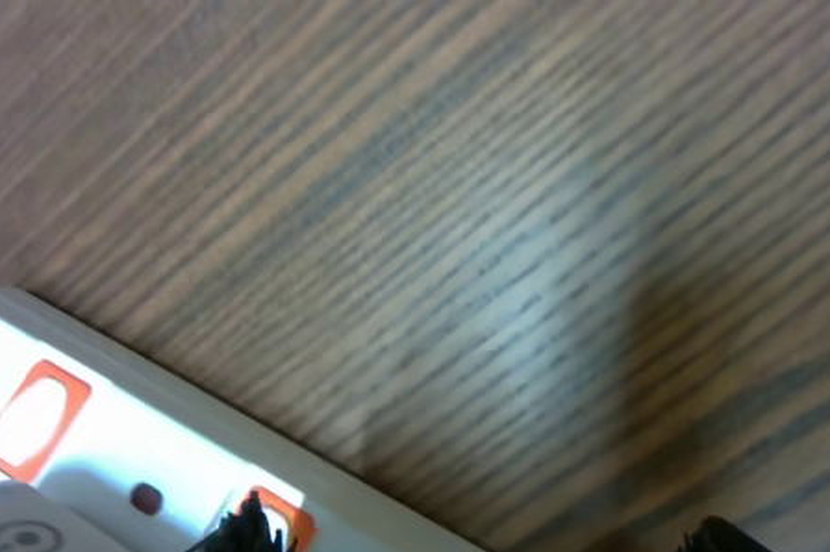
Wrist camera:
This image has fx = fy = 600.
Would you say the socket at (112,504) is less than 1 inch from the gripper's fingertips?
(1) No
(2) Yes
1
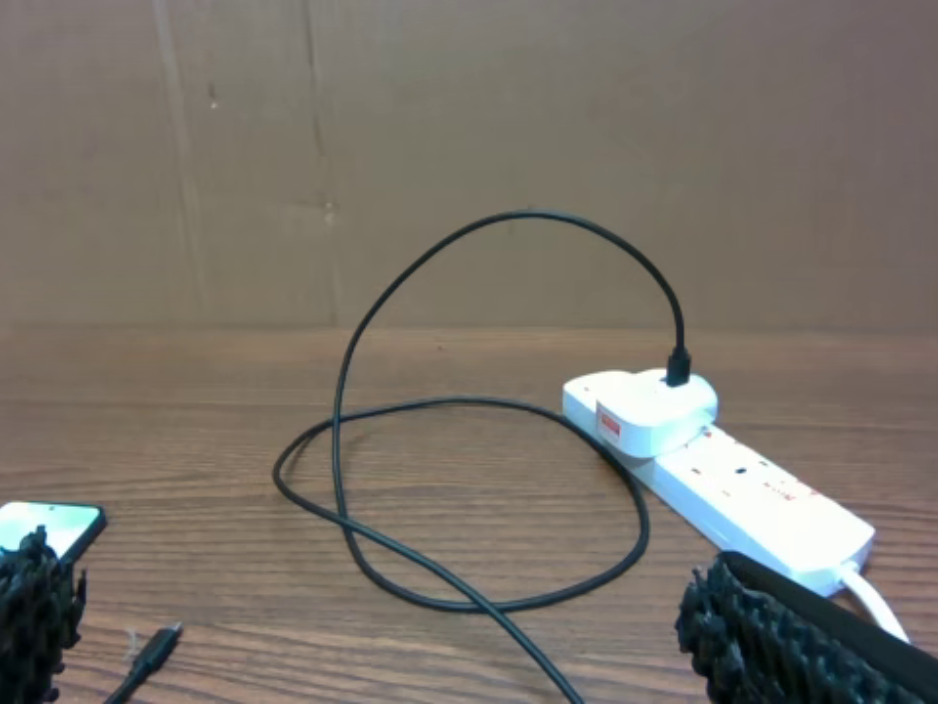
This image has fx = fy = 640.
Would you say the socket at (716,460) is less than 5.7 inches from the gripper's fingertips?
(1) Yes
(2) No
2
